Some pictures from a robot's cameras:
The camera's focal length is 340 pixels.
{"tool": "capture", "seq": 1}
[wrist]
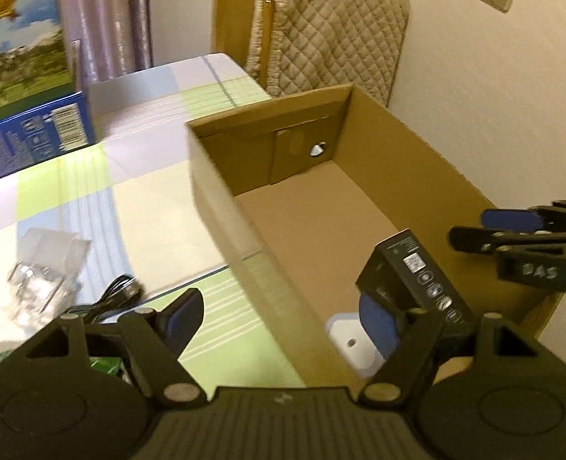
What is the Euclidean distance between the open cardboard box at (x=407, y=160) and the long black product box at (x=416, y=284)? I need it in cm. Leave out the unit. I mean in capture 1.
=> 14.8
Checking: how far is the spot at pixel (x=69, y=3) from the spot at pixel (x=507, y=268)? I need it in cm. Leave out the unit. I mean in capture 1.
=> 148.0
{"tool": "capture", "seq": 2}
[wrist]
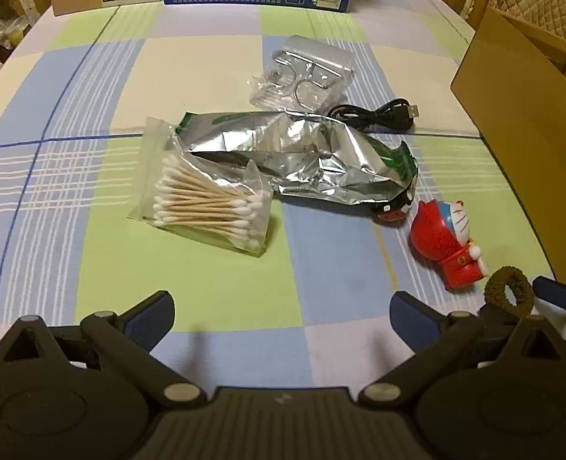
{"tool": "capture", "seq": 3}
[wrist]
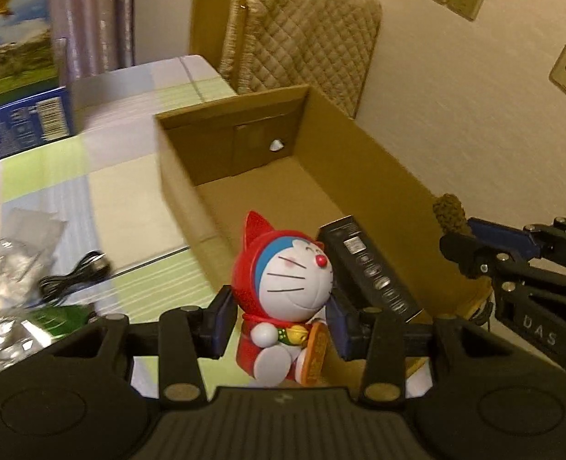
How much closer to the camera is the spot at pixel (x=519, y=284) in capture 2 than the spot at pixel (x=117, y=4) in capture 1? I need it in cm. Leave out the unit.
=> 77.3
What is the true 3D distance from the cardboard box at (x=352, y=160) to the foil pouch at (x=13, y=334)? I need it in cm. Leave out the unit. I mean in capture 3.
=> 43.0
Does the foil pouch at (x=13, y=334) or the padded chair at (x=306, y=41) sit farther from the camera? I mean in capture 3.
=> padded chair
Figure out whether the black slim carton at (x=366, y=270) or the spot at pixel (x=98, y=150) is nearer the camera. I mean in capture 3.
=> black slim carton at (x=366, y=270)
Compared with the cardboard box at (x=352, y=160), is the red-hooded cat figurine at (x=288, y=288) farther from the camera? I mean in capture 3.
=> No.
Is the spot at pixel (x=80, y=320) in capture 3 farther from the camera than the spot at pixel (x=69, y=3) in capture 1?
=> No.
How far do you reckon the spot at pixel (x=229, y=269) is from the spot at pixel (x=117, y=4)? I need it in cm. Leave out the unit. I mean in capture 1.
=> 124.8
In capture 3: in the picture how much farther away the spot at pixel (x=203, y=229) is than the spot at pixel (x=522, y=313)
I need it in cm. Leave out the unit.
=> 17.0
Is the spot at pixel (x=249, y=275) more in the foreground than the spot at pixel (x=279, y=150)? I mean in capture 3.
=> Yes.
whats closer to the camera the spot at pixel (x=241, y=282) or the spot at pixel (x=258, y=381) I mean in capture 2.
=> spot at pixel (x=258, y=381)
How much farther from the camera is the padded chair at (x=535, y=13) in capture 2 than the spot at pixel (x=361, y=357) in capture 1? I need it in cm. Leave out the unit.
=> 24.4
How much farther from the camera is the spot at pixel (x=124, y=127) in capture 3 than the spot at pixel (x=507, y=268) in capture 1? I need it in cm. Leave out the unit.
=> 32.4
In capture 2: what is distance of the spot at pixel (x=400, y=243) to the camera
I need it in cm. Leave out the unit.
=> 24.7
